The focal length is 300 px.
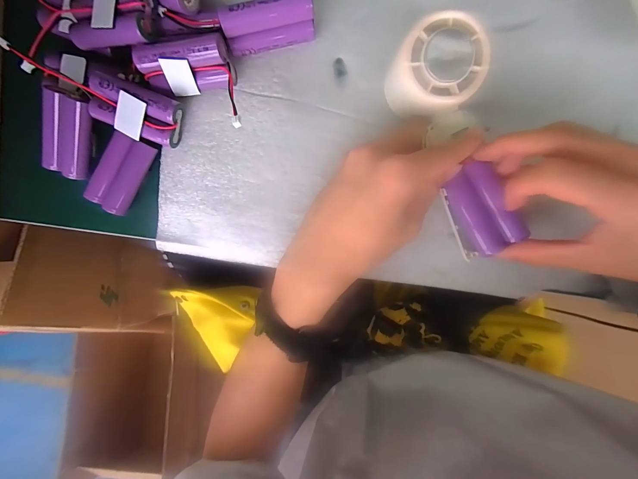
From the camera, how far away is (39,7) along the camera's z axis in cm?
23.7

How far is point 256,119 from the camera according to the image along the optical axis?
0.795 feet

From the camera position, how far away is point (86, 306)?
45.6 cm

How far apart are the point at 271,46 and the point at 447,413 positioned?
338 millimetres

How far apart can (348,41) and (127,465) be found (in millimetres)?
1074

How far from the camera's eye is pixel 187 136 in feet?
0.812

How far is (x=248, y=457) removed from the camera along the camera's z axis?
0.246 m

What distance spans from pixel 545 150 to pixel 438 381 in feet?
0.719

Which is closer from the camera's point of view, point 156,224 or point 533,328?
point 156,224

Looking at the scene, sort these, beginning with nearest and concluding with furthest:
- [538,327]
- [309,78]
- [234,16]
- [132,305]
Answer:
[234,16] < [309,78] < [538,327] < [132,305]

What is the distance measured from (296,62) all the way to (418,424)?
12.56 inches

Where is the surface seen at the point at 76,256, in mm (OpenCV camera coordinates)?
(-360, 25, 441)

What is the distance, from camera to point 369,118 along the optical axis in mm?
241

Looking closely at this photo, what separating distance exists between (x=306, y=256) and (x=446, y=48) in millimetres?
158

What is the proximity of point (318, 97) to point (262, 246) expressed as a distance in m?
0.131

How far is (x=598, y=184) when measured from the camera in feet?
0.492

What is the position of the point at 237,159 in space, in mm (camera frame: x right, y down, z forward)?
(-67, -67, 247)

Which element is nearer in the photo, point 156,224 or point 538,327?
point 156,224

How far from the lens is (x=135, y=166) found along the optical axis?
250 millimetres

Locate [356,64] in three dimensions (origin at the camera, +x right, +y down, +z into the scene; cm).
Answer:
(3.0, -14.1, 24.0)

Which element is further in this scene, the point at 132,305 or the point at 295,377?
the point at 132,305

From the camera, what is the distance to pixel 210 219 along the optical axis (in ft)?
0.840

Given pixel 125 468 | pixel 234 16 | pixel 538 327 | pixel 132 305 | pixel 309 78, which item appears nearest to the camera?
pixel 234 16
